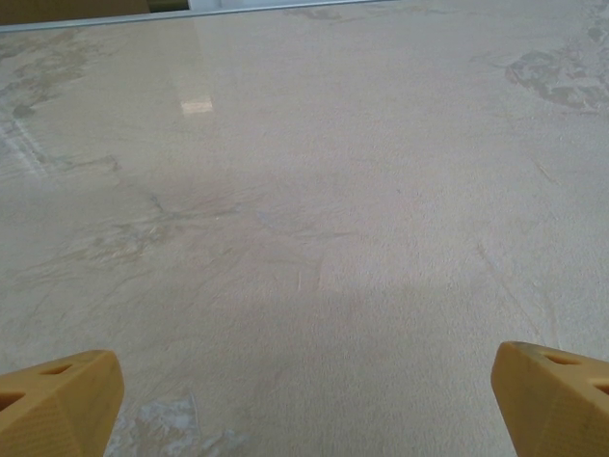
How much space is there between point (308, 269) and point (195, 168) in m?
0.10

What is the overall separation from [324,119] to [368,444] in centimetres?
19.4

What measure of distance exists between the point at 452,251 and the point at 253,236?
0.332ft

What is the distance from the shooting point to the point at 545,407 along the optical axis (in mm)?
75

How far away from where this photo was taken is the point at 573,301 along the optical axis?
0.17 metres

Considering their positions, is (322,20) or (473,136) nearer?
(473,136)

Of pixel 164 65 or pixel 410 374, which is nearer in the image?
pixel 410 374

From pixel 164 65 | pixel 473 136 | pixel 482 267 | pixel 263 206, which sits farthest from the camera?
pixel 164 65

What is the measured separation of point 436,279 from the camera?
18.0cm

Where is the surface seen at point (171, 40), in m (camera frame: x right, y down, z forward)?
(-0.119, -0.168, 0.329)

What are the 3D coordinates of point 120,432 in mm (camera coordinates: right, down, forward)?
(-71, 78, 143)

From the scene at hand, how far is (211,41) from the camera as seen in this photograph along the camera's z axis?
325mm

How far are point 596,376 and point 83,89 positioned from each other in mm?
340

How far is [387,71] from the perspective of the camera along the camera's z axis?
0.29 m

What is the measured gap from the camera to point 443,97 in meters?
0.27

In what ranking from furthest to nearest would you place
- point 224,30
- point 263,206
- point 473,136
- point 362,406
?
point 224,30, point 473,136, point 263,206, point 362,406

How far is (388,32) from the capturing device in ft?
1.07

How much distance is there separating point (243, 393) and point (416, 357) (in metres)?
0.07

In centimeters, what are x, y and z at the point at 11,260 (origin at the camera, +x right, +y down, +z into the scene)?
(-15.2, 1.7, 19.1)

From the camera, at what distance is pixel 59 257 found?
0.628 ft

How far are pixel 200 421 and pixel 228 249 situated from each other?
3.16 inches

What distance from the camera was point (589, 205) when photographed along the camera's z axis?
0.20 m

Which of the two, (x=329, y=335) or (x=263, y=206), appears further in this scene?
(x=263, y=206)
